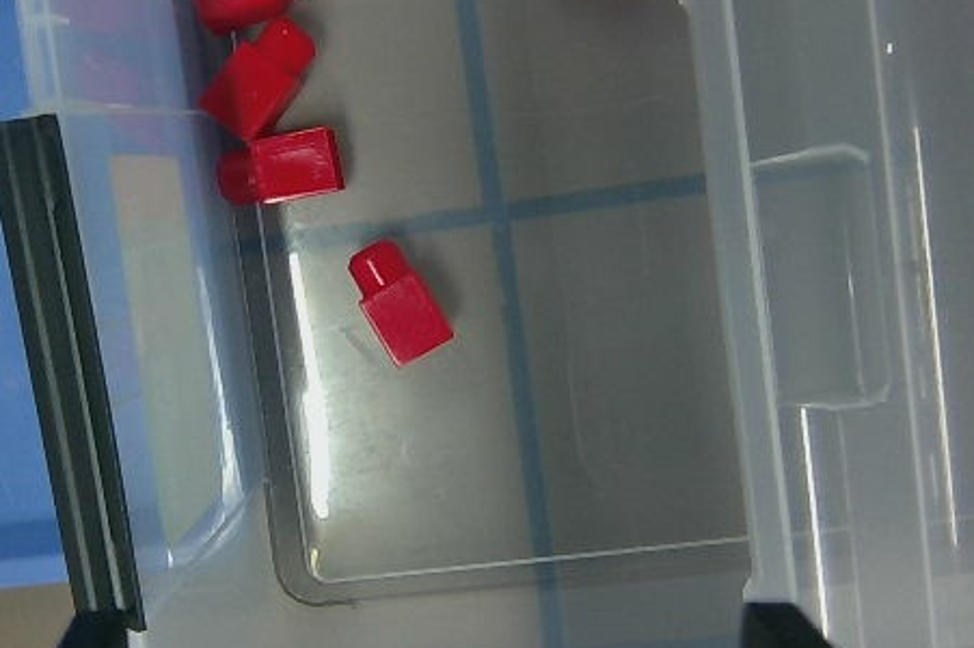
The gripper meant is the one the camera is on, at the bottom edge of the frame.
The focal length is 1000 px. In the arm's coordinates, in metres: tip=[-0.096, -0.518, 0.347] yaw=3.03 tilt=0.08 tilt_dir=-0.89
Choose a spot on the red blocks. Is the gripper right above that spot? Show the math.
Red blocks: pixel (400, 299)
Spot straight below the gripper: (420, 349)
Offset right in the image ≈ -0.010 m
Offset up in the image ≈ 0.024 m
Image right, in the arm's axes = (cos(yaw), sin(yaw)) = (cos(3.03), sin(3.03)) = (-0.994, 0.111)
Image up, in the arm's axes = (-sin(yaw), cos(yaw)) = (-0.111, -0.994)
Move = offset right · image right + offset up · image up = -0.010 · (-0.994, 0.111) + 0.024 · (-0.111, -0.994) = (0.007, -0.025) m
Goal = tip + move = (-0.096, -0.518) + (0.007, -0.025) = (-0.089, -0.543) m
Length of the move = √(0.007² + (-0.025)²) = 0.026 m
Lined up (within 0.02 m)? 0.026 ≥ 0.02, so no
